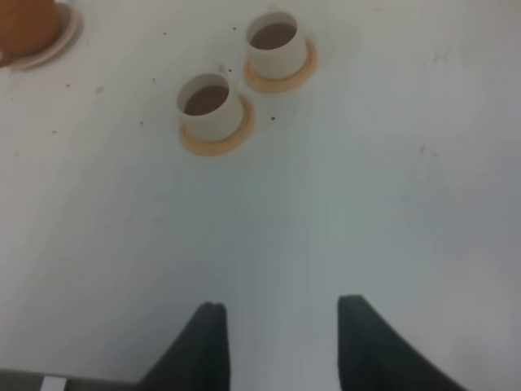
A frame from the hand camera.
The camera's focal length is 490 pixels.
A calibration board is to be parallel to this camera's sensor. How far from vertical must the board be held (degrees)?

about 54 deg

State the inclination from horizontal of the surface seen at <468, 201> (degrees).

about 0 deg

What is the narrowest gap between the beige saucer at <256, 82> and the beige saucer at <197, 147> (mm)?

about 17 millimeters

